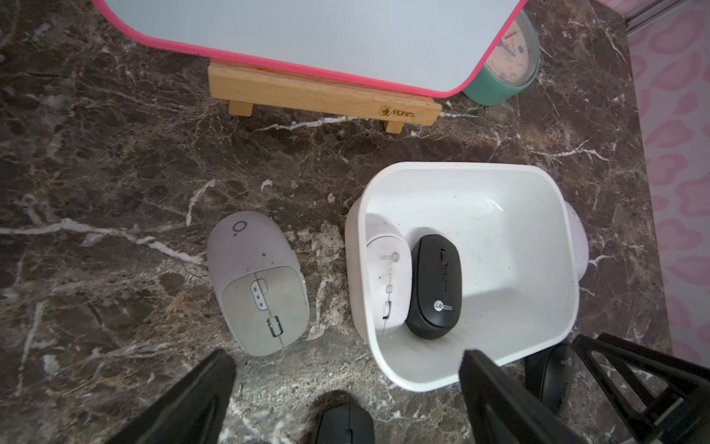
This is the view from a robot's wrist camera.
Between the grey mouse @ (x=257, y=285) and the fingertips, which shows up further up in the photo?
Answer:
The grey mouse @ (x=257, y=285).
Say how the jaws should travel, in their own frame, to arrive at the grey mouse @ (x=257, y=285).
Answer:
Left: 2.5 in, down: 1.1 in, forward: 3.0 in.
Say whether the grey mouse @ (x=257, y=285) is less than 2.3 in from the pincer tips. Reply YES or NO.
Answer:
NO.
